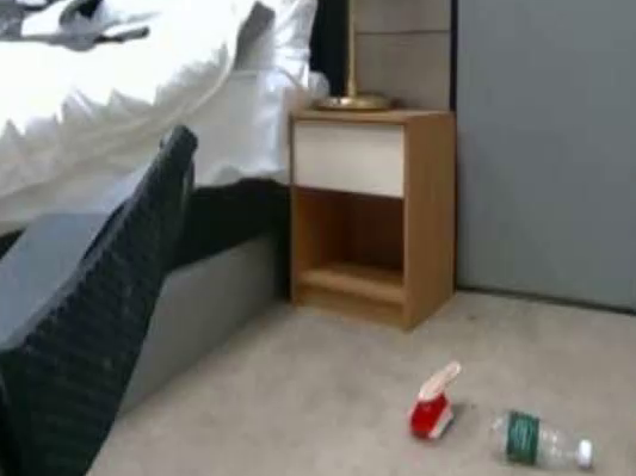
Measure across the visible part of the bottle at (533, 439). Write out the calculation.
True size ≈ 16.5 cm
Opposite edges: (491, 434), (592, 447)
Apparent size = √((592 - 491)² + (447 - 434)²) = 102 px
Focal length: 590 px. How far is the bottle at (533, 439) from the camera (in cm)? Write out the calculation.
Depth = focal length · true size / apparent size = 590 · 16.5 / 102 = 95.4 cm
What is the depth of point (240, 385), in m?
1.241
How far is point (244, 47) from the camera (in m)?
1.555
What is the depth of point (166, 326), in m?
1.228
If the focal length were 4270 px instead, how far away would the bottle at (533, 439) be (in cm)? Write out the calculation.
Depth = focal length · true size / apparent size = 4270 · 16.5 / 102 = 690.7 cm
